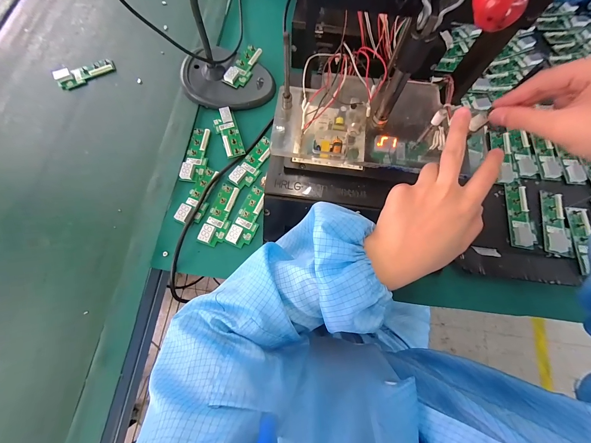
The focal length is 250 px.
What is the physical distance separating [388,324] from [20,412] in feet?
1.919

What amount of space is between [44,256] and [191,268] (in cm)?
20.3

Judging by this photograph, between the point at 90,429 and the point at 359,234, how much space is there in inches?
15.31

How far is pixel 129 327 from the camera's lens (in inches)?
13.13

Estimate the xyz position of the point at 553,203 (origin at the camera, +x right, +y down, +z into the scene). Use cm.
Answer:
(39.3, -2.7, 38.1)

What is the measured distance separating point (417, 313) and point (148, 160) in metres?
0.586

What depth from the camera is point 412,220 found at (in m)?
0.221

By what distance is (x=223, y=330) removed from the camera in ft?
0.825

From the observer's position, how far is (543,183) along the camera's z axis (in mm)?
403

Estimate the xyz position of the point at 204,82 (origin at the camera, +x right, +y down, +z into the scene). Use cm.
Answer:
(-16.0, -24.5, 44.1)

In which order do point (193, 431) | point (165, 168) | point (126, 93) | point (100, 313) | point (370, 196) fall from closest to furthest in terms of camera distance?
1. point (193, 431)
2. point (370, 196)
3. point (100, 313)
4. point (165, 168)
5. point (126, 93)

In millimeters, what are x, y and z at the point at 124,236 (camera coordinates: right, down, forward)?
(-255, 23, 373)

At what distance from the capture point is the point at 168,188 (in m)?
0.398

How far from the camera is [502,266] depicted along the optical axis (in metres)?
0.357

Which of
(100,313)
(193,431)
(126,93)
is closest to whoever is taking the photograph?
(193,431)

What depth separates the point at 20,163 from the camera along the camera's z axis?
40.9 cm

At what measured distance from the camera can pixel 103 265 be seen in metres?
0.360

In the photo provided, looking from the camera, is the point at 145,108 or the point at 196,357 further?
the point at 145,108

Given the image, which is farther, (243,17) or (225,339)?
(243,17)

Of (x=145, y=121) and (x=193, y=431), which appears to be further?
(x=145, y=121)

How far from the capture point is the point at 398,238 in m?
0.221

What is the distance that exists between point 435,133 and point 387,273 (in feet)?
0.597

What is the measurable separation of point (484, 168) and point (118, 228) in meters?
0.470
